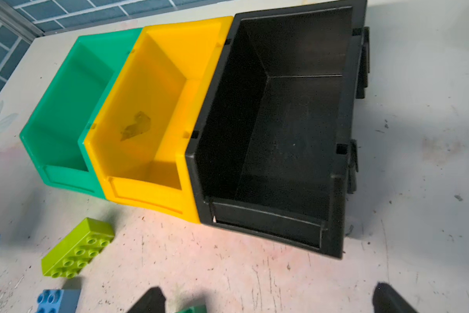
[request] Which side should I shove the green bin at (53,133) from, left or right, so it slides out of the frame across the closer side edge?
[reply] Right.
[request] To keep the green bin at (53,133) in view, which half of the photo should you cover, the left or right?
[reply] Right.
